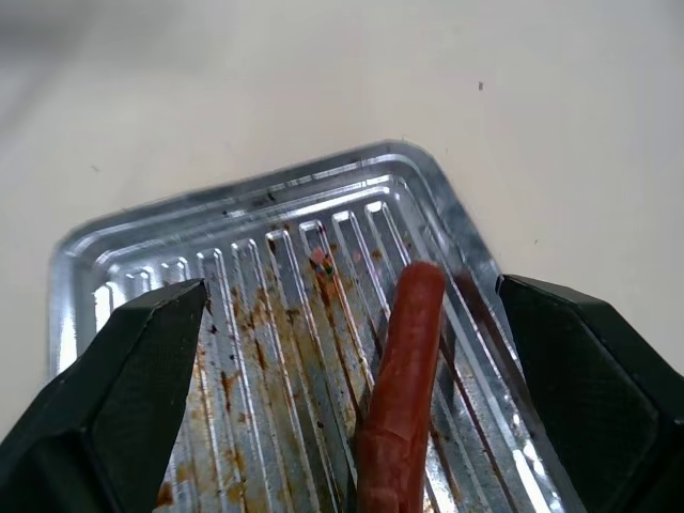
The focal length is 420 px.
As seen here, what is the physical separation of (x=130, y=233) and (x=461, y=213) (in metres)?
0.13

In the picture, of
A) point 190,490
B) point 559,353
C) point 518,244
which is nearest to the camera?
point 559,353

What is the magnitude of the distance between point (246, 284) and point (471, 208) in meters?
0.09

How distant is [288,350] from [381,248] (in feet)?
0.17

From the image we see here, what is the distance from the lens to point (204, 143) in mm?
199

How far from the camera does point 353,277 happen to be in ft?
0.51

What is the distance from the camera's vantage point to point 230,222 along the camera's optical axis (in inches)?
6.73

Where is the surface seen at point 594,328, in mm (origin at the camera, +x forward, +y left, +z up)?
(68, -42, -12)

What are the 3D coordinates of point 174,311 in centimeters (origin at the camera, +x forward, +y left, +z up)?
(8.4, 3.2, -1.1)

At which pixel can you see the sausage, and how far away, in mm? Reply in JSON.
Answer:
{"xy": [400, 374], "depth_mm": 123}

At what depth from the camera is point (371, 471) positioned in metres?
0.11

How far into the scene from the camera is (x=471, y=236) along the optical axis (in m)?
0.15

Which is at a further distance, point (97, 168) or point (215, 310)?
point (97, 168)

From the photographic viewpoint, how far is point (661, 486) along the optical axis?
56 mm

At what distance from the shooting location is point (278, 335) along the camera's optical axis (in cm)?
14.9

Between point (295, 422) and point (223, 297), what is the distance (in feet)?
0.17

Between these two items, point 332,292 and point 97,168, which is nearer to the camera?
point 332,292

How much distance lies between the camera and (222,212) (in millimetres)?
167
